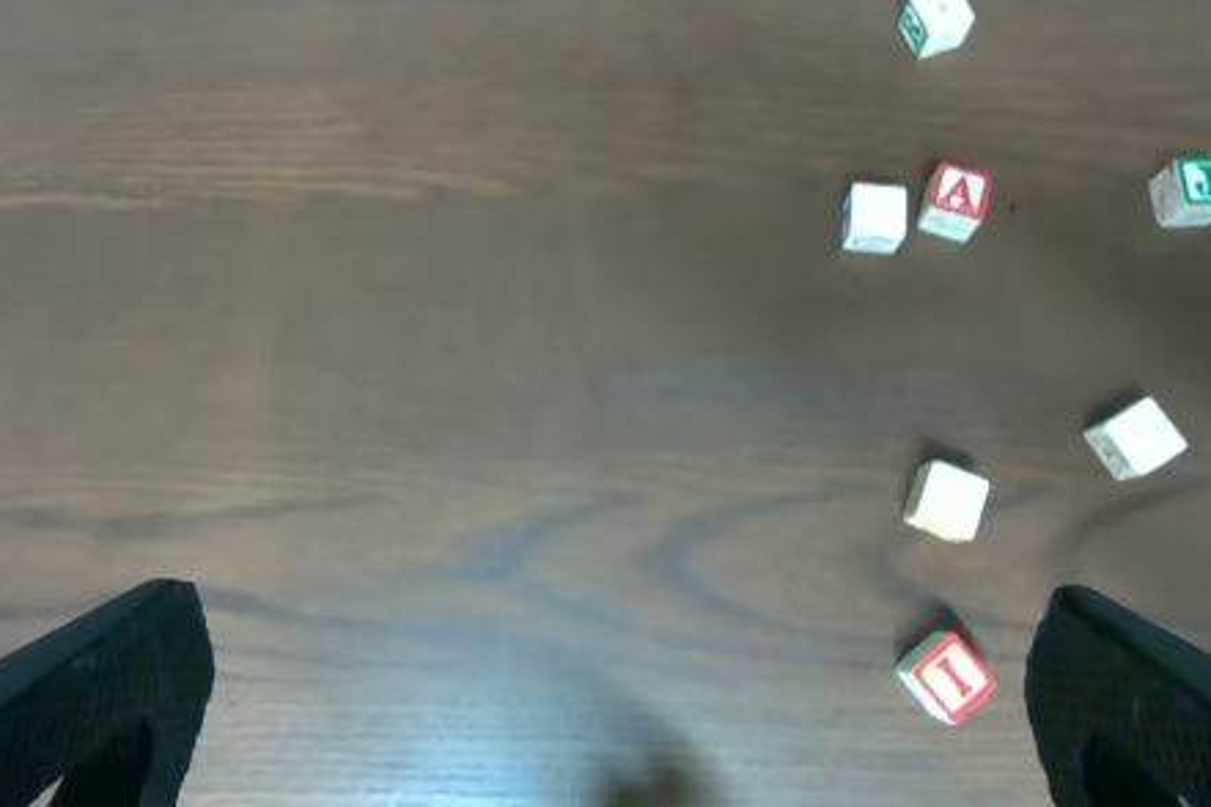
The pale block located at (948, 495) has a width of 3.6 cm.
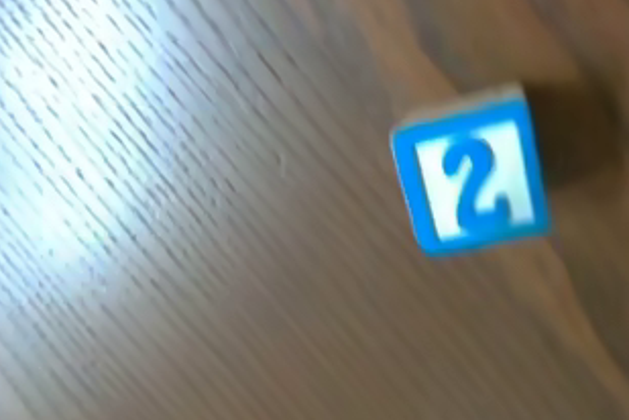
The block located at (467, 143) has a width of 2.9 cm.
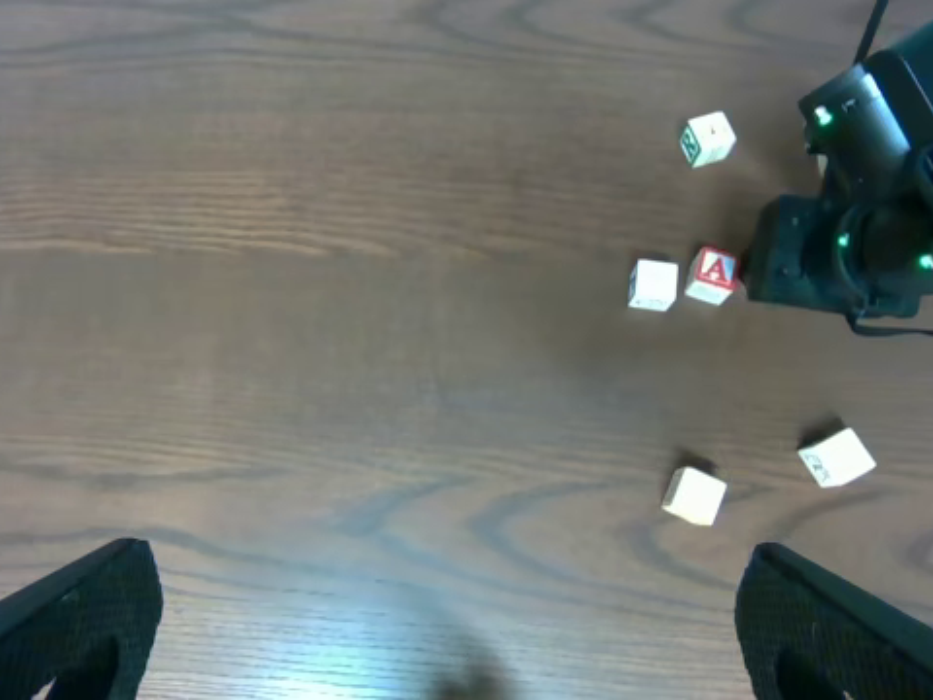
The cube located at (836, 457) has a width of 3.8 cm.
